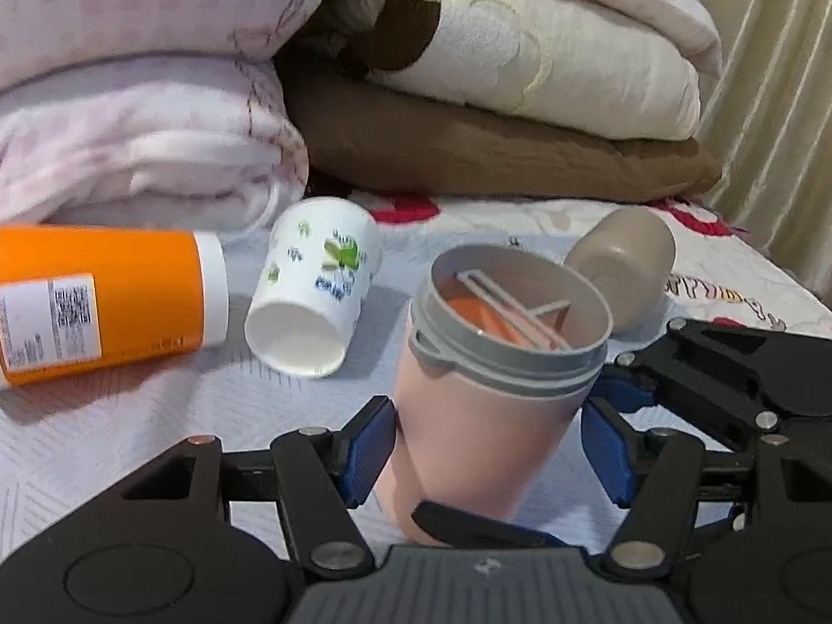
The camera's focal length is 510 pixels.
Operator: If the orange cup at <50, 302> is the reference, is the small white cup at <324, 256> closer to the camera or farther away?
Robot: farther
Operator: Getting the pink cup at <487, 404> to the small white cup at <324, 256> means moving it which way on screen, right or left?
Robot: left
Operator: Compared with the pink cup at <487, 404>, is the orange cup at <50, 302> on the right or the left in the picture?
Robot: left
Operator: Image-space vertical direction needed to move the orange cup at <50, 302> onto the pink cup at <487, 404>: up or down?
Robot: down
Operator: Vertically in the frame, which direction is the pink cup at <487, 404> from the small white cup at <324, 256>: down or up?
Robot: down
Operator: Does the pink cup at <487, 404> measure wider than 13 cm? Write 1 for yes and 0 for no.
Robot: 0
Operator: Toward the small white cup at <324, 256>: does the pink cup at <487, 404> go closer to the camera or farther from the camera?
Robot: farther
